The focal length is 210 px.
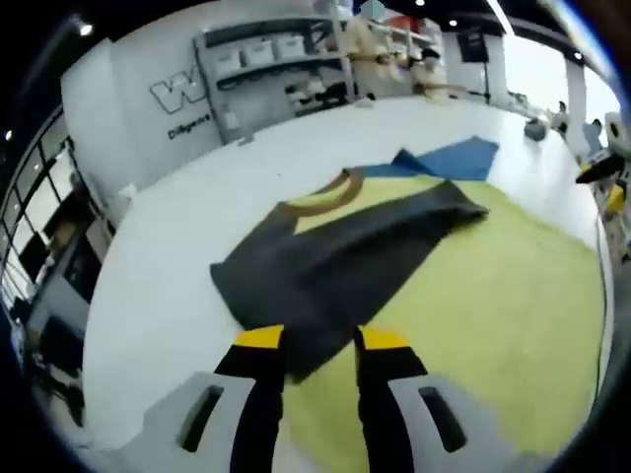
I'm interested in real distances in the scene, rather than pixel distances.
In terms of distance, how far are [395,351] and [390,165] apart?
0.298m

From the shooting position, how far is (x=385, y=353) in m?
0.079

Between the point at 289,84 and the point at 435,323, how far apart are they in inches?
116.15

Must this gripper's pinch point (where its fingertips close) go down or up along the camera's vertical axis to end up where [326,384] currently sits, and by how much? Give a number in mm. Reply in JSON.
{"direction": "down", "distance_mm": 45}

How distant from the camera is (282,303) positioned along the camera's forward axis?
0.161 meters

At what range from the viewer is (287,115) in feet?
5.189

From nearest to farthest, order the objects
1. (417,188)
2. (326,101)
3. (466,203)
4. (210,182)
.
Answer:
1. (466,203)
2. (417,188)
3. (210,182)
4. (326,101)

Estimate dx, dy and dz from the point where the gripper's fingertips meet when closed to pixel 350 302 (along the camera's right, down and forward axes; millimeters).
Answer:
(26, 0, 30)

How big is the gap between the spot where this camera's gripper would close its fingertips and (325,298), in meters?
0.036

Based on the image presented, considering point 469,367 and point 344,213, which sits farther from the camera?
point 344,213

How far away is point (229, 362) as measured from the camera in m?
0.071

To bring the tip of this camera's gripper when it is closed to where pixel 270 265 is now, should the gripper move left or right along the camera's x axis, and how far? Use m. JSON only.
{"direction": "left", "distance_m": 0.046}

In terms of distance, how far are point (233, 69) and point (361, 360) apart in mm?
2231

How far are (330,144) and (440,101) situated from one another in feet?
3.883

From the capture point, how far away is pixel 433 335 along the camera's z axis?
0.121 m

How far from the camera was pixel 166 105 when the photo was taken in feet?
4.946

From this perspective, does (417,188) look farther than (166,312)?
Yes

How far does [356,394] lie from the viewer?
0.103 metres

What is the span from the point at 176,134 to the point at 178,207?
7.199ft

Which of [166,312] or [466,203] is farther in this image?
[466,203]

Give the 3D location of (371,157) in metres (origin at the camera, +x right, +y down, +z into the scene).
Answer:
(0.096, -0.150, 0.370)

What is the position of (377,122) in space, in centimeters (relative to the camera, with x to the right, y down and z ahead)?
(18.3, -36.9, 59.2)

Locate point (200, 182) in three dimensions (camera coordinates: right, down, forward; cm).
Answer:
(-31.1, -14.0, 46.9)

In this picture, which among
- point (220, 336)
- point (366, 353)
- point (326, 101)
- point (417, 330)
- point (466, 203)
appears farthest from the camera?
point (326, 101)

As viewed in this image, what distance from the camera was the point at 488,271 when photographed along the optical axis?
0.474ft

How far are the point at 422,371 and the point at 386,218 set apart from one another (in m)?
0.166

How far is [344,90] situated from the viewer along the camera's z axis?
213.2 centimetres
